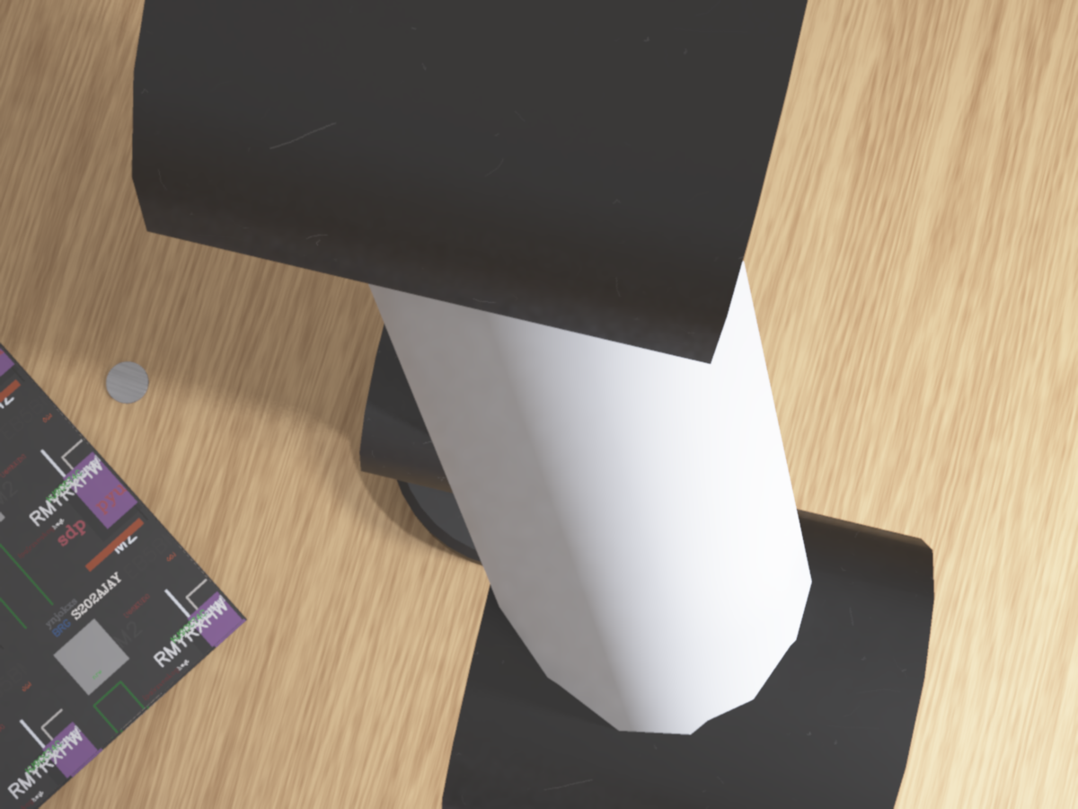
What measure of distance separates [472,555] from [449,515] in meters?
0.02

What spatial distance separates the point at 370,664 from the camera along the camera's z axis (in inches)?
35.37

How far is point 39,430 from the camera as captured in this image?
0.90m

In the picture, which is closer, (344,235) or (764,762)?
(344,235)

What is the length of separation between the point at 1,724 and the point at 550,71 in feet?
2.14

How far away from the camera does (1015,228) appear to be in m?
0.93

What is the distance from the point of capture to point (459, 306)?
346 mm

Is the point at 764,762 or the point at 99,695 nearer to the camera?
the point at 764,762

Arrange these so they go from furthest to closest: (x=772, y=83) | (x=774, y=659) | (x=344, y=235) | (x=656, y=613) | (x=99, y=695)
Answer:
(x=99, y=695) > (x=774, y=659) > (x=656, y=613) > (x=344, y=235) > (x=772, y=83)

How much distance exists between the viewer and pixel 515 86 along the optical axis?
30.3 centimetres

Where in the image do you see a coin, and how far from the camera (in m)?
(127, 382), 0.913 m

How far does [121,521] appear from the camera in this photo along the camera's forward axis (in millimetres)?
896

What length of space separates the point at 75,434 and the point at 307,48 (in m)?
0.62

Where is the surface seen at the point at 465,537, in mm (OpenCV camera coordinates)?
(-31, 56, 871)

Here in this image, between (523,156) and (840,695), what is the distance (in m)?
0.18

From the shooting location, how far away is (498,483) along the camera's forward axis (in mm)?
386

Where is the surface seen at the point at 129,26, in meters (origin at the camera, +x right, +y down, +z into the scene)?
(-0.184, -0.170, 0.938)

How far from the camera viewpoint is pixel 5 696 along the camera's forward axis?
88.5 cm
